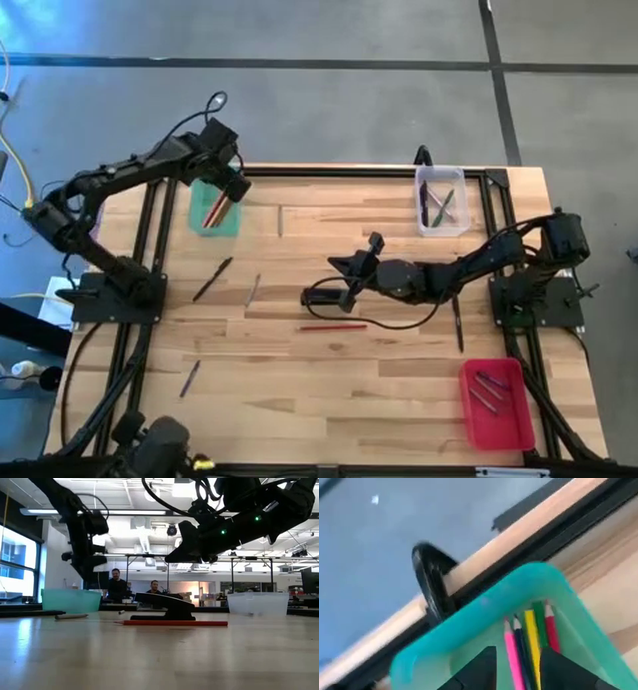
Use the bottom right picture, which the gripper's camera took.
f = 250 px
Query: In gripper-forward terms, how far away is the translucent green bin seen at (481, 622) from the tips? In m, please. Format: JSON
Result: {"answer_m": 0.086}
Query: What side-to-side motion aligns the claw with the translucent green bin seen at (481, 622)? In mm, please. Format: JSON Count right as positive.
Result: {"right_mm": -24}
